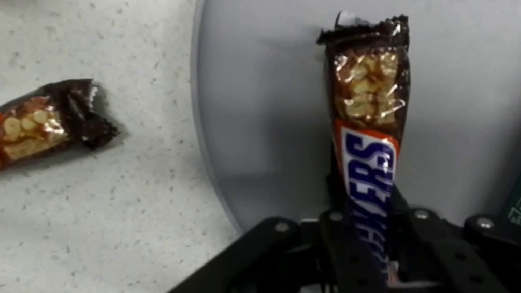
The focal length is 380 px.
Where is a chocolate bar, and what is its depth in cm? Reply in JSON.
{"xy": [48, 121], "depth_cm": 15.8}
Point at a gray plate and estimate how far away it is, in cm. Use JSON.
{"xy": [494, 30], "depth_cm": 15.8}
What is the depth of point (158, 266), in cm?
20.6
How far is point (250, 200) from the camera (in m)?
0.180
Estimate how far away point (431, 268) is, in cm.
10.0
